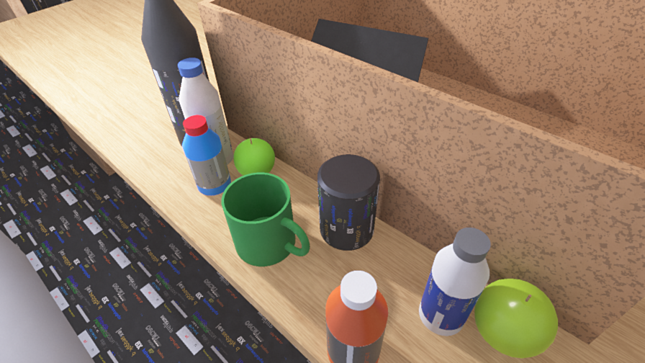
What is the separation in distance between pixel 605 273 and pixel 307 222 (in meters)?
0.340

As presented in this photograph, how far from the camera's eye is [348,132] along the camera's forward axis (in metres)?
0.490

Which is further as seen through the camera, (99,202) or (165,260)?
(99,202)

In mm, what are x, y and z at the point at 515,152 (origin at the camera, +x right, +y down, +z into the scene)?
(173, -26, 351)

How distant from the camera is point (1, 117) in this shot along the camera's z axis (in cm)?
200.2

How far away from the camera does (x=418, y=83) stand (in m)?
0.391

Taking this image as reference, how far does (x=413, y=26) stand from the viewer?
783 millimetres

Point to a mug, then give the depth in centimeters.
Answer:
(258,206), 53.7 centimeters

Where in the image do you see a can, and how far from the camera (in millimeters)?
[348,201], 442 millimeters

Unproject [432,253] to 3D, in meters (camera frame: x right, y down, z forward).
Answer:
(0.144, 0.093, 0.511)

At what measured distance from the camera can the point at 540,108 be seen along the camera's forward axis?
0.710 meters

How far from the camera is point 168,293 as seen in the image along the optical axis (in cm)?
129.1

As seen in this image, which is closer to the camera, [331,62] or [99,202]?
[331,62]

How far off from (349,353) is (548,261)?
22.1 cm

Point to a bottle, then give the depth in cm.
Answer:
(203, 101), 54.6 cm

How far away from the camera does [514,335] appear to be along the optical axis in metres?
0.377

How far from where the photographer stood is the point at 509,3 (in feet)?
2.117

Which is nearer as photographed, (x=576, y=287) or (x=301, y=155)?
(x=576, y=287)

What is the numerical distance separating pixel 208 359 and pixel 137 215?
0.667m

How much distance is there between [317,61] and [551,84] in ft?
1.499
